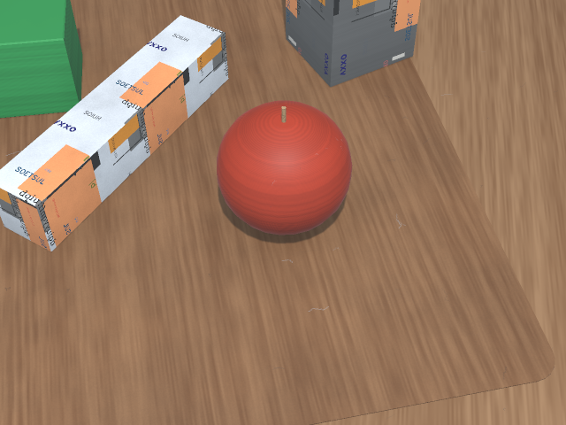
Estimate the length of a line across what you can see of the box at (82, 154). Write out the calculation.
Physical span ≈ 19.5 cm
Endpoints: (7, 227), (215, 29)
Span in the image = sqrt((215 - 7)^2 + (227 - 29)^2) = 287 px
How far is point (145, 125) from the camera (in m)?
0.55
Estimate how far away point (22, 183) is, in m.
0.49
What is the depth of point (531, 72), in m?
0.62
